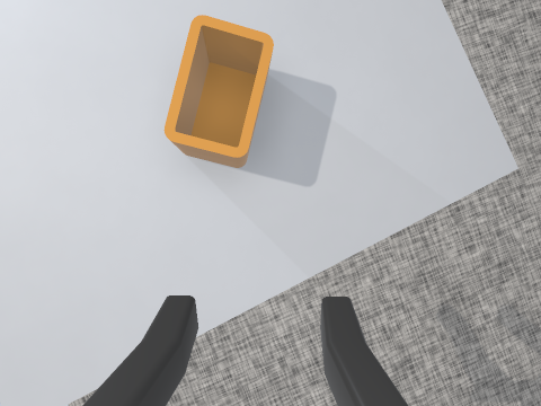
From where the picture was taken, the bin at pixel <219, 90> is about 38cm away.
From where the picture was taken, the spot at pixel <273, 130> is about 38cm away.
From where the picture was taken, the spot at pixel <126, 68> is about 38cm away.
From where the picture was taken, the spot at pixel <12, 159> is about 37cm away.
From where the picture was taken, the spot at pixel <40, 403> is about 37cm away.
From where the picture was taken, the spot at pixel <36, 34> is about 37cm away.
